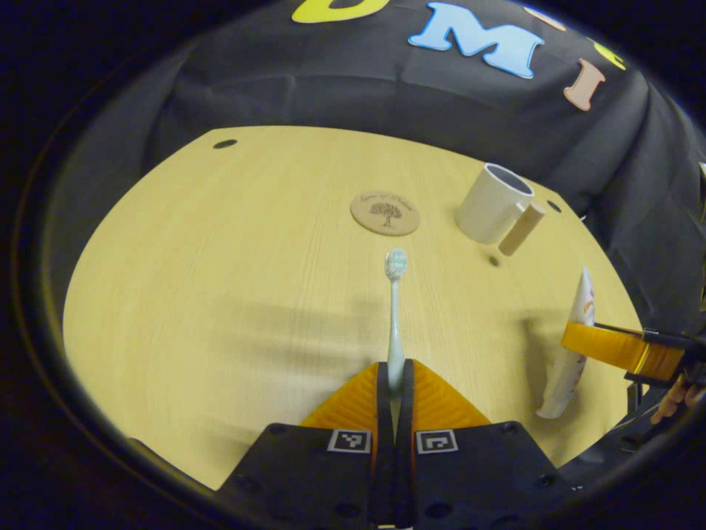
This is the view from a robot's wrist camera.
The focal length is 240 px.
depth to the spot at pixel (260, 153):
385 mm.
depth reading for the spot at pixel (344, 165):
379 mm.
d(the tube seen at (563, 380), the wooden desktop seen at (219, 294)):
311 mm.
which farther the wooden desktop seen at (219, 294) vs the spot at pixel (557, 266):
The spot at pixel (557, 266).
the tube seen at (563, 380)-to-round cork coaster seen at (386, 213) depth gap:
183 mm.
